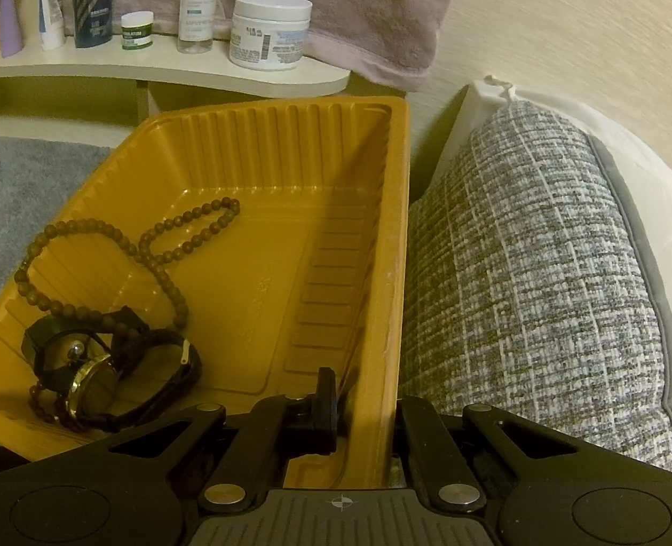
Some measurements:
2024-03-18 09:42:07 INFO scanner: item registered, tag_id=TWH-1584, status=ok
What distance is the white jar at pixel <270, 32> from the camera at?
about 0.256m
Which one's nearer, point <386, 327> or point <242, 227>?
point <386, 327>
In terms of distance from the camera, does point <446, 292> exceed point <638, 435>? (Y/N)
Y
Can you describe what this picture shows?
A black gripper reaches over a yellow plastic tray holding beaded strands and a watch, with a grey woven cushion to the right and a shelf of toiletries behind.
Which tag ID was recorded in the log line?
The recorded tag ID was TWH-1584.
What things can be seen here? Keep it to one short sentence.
There is a yellow tray, beaded strands, a watch, a patterned cushion, a towel, a shelf with jars and bottles, and a black gripper.
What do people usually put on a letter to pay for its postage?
A stamp
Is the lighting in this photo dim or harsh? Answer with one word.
Dim
Work out which of the grey woven pillow at pixel <529, 277> and the yellow tray at pixel <289, 171> is closer to the camera.
the grey woven pillow
